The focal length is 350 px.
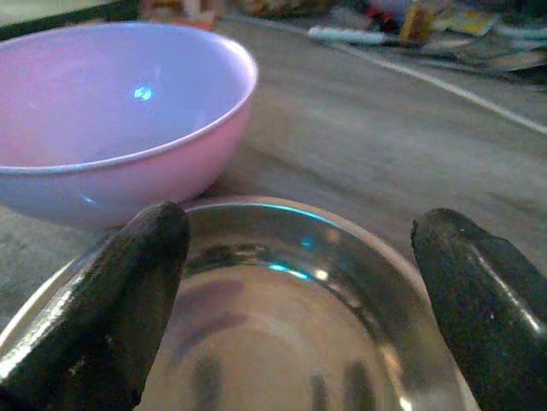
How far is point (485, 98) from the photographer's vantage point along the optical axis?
271mm

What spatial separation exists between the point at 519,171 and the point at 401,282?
13.9 cm

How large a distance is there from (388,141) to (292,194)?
0.084 m

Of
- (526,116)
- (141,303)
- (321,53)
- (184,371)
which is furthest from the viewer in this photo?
(321,53)

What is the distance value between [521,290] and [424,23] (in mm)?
361

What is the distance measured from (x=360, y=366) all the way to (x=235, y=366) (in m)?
0.044

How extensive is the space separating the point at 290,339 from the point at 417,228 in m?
0.064

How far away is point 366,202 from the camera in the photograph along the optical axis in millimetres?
183

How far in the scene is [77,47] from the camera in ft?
0.620

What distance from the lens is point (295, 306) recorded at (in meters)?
0.137

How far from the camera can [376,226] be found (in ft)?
0.558

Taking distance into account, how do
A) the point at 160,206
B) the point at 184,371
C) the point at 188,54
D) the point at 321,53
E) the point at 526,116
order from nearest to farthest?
the point at 160,206, the point at 184,371, the point at 188,54, the point at 526,116, the point at 321,53

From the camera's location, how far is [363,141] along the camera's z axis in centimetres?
22.4

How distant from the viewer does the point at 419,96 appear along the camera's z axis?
27.3 cm

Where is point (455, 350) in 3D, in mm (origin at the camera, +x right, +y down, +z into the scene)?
(41, 33, 76)

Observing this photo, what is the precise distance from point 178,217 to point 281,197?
9.7 cm

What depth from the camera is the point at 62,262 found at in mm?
150

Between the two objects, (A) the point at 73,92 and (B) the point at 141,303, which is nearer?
(B) the point at 141,303

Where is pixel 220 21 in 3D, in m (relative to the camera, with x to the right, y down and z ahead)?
(-0.059, -0.205, 0.395)

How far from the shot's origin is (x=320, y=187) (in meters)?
0.190

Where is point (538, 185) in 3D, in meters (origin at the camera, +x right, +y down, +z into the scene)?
(0.152, -0.009, 0.196)

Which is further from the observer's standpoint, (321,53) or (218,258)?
(321,53)

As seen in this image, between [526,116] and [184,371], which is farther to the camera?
[526,116]
